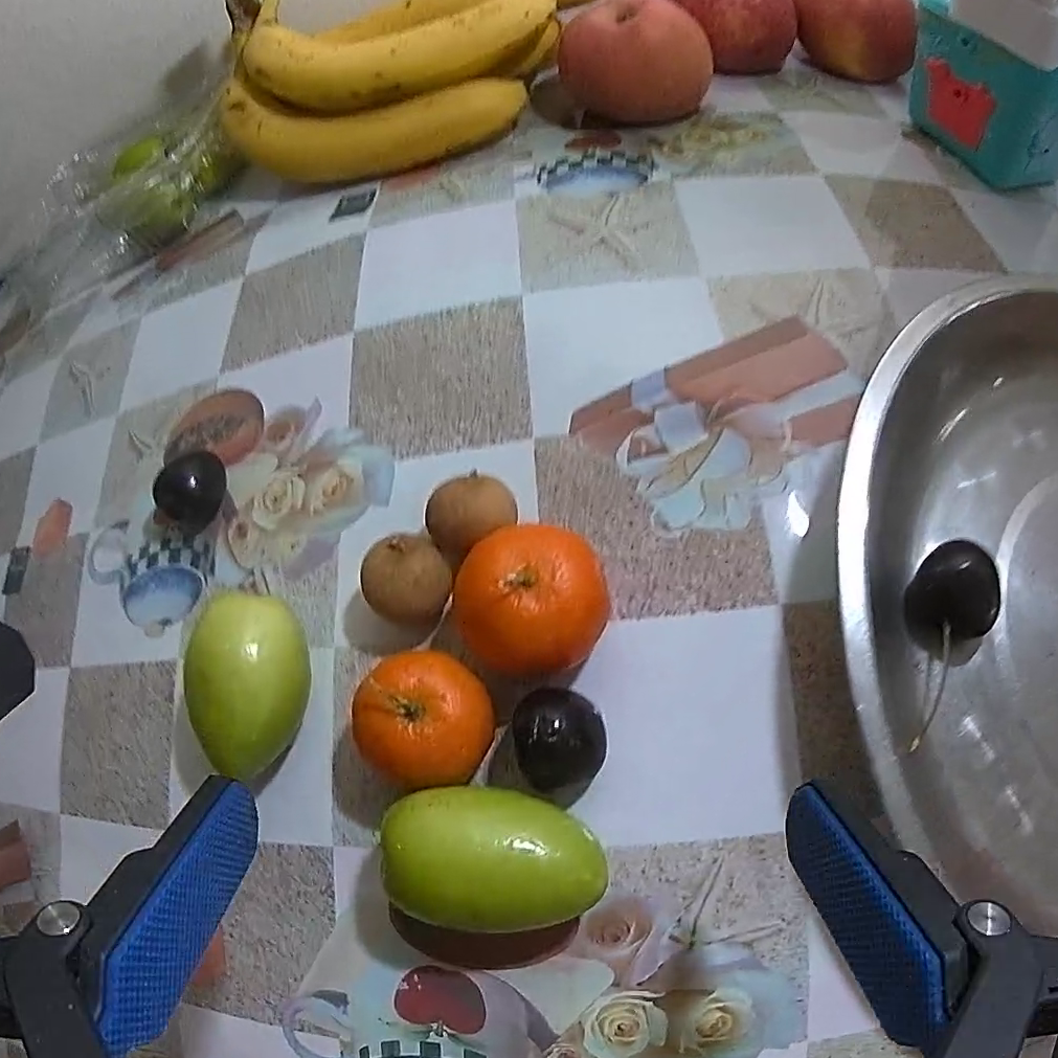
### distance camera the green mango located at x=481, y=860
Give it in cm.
13.3 cm

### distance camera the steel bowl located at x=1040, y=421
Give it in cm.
15.9 cm

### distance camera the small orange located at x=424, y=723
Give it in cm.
15.2 cm

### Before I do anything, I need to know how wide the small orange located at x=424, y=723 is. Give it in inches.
1.4 in

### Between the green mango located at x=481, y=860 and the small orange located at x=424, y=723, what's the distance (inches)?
1.4 in

